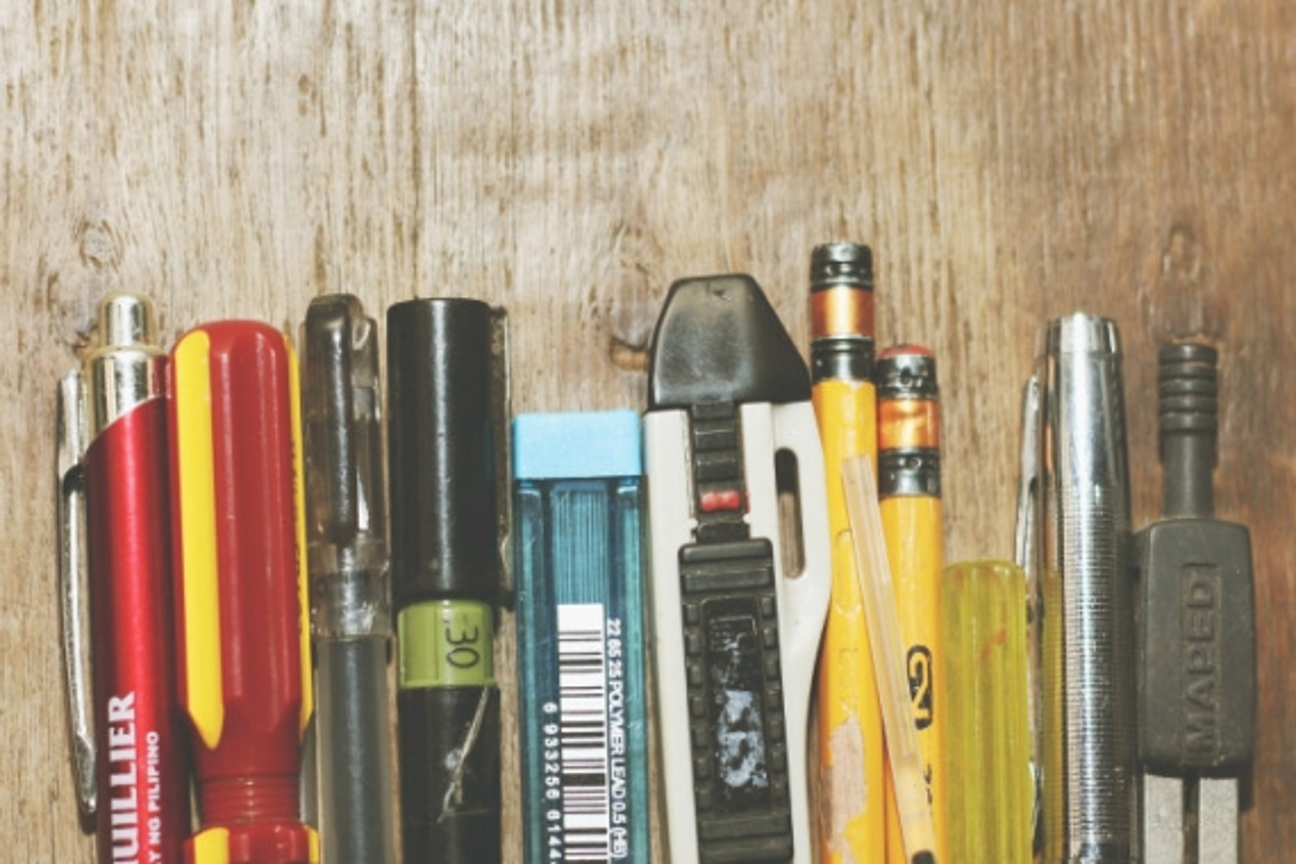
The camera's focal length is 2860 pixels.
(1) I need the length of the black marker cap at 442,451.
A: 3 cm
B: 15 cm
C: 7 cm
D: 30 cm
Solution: A
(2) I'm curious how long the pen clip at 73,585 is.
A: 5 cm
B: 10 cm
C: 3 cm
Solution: A
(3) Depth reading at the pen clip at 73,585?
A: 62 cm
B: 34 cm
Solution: B
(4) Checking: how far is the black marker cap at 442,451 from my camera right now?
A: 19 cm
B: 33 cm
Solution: B
